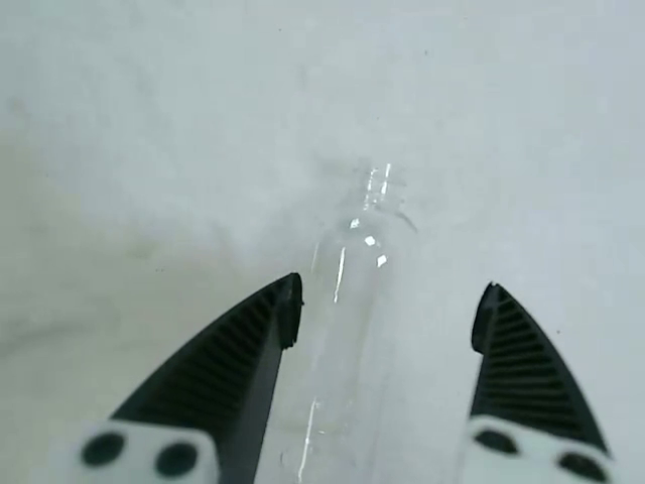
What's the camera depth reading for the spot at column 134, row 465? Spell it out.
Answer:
seventy millimetres
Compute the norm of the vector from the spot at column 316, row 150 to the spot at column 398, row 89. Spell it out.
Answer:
forty millimetres
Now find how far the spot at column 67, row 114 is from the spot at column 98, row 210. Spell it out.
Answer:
thirty-eight millimetres
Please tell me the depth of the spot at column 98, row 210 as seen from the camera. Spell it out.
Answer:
one hundred seventy-four millimetres
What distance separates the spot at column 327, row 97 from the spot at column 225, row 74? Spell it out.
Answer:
forty millimetres
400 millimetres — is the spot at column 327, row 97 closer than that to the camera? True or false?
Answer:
true
